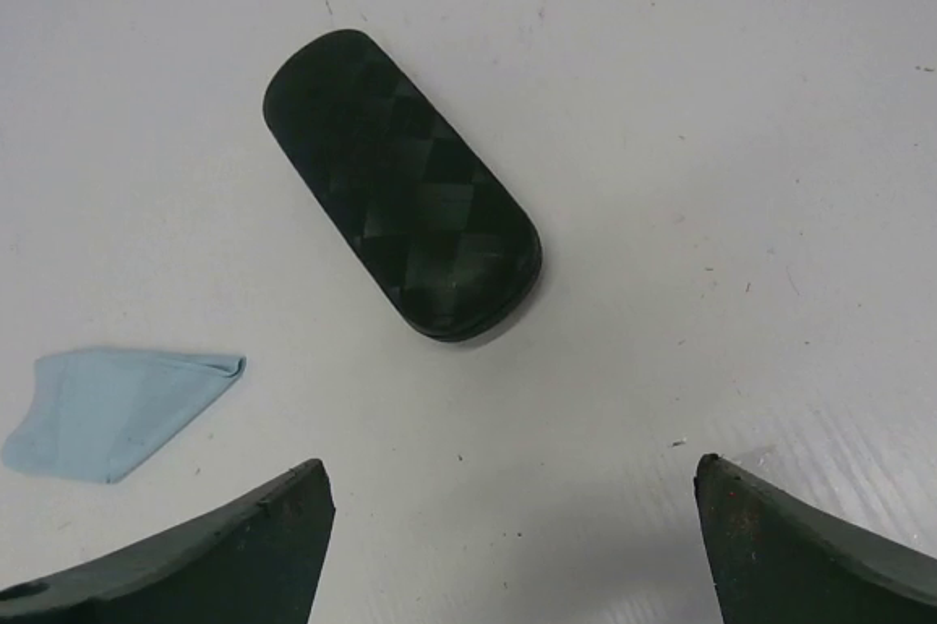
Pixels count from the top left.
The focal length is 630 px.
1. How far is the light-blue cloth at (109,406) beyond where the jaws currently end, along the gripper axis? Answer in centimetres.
~10.9 cm
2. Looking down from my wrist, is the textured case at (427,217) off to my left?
yes
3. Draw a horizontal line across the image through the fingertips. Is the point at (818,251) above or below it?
above
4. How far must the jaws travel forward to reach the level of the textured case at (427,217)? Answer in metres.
~0.113 m
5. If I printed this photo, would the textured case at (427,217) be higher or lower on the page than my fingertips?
higher
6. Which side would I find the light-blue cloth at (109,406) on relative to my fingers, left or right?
left
